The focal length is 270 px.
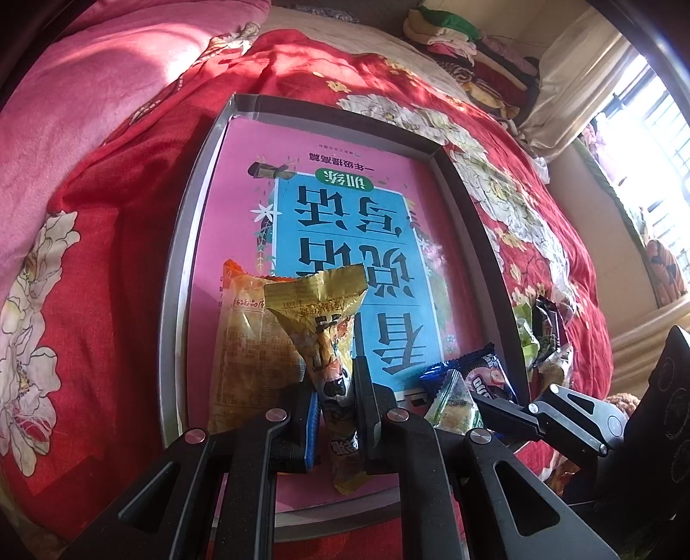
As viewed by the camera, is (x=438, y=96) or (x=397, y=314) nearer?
(x=397, y=314)

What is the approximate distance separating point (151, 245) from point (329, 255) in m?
0.119

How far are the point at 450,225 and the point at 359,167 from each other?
102 mm

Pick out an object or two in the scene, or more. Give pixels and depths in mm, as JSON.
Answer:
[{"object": "tray", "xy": [467, 203], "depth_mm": 221}, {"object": "yellow snack packet", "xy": [321, 326], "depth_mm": 92}]

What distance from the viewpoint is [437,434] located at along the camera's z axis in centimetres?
7.2

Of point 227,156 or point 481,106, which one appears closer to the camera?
point 227,156

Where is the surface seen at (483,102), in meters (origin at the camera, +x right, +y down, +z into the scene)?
(0.895, -1.201, 1.152)

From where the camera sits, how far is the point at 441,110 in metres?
0.418

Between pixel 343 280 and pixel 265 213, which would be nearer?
pixel 343 280

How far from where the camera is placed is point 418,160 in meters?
0.255

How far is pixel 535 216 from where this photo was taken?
314 millimetres

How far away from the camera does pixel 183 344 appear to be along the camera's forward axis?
0.118 metres

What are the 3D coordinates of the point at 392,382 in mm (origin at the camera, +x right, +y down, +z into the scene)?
(32, 53, 154)

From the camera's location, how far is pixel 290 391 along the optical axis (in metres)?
0.093

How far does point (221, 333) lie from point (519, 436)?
165 millimetres

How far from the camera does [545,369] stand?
20.0 centimetres

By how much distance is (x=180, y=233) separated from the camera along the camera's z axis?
116 millimetres

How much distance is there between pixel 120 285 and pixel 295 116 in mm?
203
